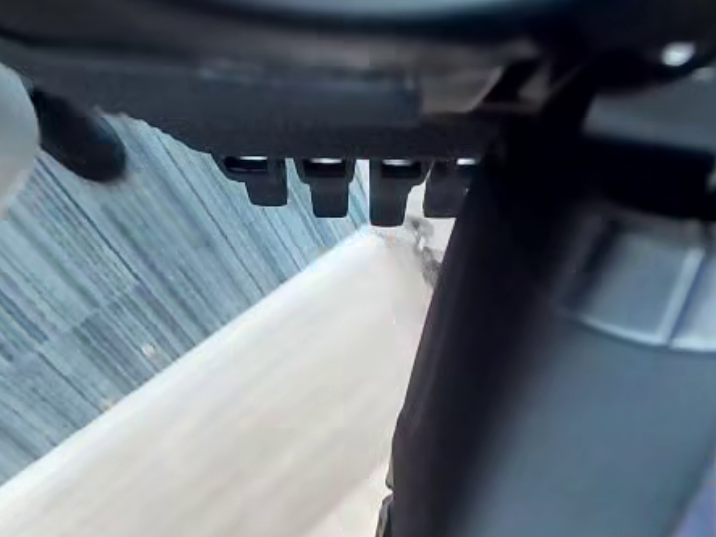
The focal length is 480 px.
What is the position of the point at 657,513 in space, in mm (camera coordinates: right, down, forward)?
(29, 24, 46)

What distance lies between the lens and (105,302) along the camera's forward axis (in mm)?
580

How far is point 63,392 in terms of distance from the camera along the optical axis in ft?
1.906

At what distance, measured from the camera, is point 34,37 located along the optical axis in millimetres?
44

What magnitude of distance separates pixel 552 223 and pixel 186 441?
0.660 meters

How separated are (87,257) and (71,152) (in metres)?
0.118

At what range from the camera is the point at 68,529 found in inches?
22.44

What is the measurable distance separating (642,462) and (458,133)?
4.5 cm

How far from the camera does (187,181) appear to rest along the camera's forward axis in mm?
591

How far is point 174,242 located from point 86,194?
10.9cm

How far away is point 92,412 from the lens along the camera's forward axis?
0.603 meters

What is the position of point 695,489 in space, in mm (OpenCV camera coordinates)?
(33, 21, 46)

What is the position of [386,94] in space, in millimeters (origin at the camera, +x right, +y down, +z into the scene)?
(3, -18, 51)

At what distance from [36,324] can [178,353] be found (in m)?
0.162

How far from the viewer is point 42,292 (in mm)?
546

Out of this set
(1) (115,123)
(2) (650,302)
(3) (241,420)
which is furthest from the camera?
(3) (241,420)

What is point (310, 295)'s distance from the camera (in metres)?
0.660

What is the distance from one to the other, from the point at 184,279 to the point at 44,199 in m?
0.175

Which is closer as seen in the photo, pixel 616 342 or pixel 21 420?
pixel 616 342

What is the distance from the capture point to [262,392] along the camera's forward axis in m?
0.651

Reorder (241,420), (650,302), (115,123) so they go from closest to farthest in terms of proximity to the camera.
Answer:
(650,302), (115,123), (241,420)

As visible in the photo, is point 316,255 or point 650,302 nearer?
point 650,302

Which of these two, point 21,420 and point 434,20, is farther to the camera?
point 21,420
